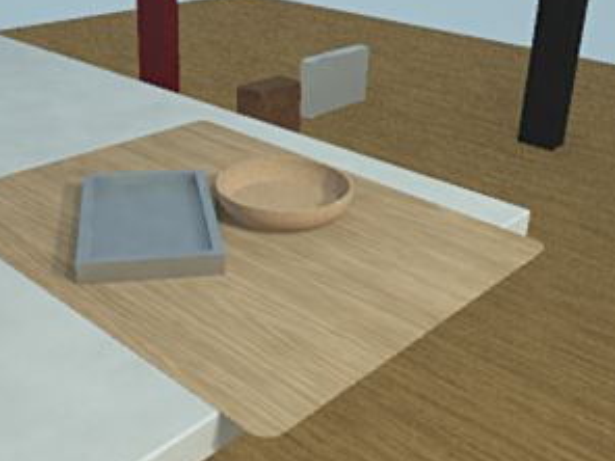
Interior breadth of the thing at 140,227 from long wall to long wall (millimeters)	93
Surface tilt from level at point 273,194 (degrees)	0
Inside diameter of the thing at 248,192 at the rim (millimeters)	116
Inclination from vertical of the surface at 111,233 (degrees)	90
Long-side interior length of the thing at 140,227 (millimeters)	153
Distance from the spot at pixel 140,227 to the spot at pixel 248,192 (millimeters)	119
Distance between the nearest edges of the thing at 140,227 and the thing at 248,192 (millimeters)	6
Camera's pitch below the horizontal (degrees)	27
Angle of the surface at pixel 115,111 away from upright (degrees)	90
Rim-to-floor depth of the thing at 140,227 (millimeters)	9
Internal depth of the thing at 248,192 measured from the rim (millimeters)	20
